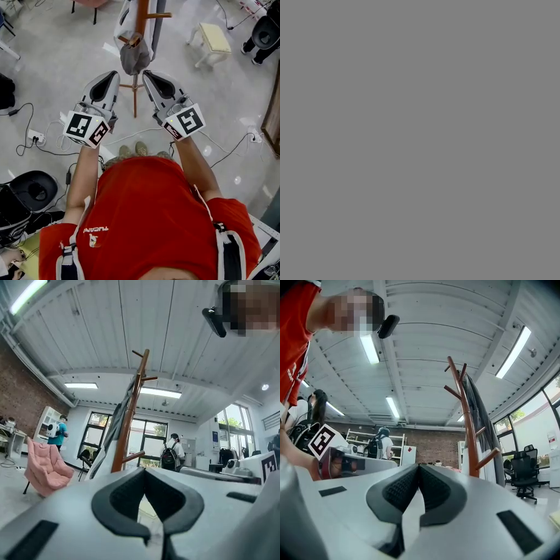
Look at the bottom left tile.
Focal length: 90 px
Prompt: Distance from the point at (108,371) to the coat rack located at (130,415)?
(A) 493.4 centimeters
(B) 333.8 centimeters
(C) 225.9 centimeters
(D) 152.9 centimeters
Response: (C) 225.9 centimeters

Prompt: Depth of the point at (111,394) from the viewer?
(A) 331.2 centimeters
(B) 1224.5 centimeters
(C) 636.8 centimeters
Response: (A) 331.2 centimeters

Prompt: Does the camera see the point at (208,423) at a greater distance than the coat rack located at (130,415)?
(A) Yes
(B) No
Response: (A) Yes

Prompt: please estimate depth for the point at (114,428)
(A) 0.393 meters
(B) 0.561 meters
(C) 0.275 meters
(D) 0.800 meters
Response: (A) 0.393 meters

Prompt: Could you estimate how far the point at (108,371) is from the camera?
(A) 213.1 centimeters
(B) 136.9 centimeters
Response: (A) 213.1 centimeters

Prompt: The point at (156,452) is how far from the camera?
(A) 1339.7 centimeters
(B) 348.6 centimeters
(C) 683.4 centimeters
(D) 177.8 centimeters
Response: (B) 348.6 centimeters

